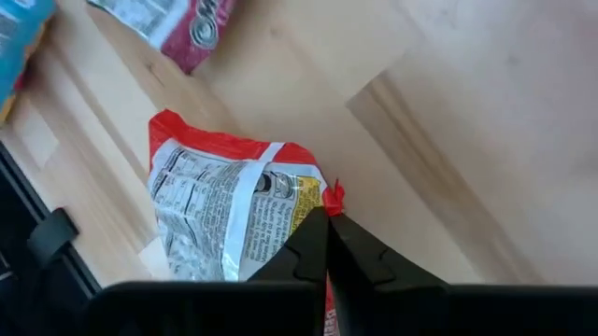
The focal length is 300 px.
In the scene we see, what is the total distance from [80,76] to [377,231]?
212mm

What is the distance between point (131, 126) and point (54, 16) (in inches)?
3.58

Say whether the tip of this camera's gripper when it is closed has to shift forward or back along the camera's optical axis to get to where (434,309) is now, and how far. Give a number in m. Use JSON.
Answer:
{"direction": "back", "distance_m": 0.072}

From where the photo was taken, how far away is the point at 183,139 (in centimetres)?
14.6

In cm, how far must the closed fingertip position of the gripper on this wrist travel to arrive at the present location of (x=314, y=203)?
0.8

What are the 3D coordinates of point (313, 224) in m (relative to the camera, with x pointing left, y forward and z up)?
(-0.004, 0.089, -0.016)

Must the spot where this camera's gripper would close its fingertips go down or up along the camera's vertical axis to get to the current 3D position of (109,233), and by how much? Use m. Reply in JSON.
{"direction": "down", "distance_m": 0.028}

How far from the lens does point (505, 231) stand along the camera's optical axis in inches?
5.14

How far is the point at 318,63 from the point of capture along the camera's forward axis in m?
0.146

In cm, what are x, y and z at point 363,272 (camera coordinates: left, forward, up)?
(-1.3, 6.3, -2.1)

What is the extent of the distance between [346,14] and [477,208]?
0.105 m

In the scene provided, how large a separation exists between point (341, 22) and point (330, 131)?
0.050 metres

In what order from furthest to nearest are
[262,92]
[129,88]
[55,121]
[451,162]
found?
[55,121] > [129,88] > [262,92] > [451,162]

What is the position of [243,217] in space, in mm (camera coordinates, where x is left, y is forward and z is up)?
(22, 118, -19)

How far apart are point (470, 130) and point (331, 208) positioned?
0.073m

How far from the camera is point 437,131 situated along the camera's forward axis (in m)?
0.133

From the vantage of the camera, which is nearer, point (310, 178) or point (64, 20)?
point (310, 178)

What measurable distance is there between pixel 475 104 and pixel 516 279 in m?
0.079

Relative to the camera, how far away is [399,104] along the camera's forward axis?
137mm

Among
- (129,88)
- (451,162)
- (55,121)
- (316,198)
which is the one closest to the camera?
(316,198)

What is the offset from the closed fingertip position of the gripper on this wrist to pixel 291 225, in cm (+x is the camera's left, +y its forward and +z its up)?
(1.4, 0.3, -0.2)

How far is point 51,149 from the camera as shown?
0.733ft

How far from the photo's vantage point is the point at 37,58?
0.693 feet

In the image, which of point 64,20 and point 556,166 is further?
point 64,20

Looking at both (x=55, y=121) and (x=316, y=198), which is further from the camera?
(x=55, y=121)

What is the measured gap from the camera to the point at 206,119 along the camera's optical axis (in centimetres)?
17.3

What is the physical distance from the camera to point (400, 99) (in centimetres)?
13.6
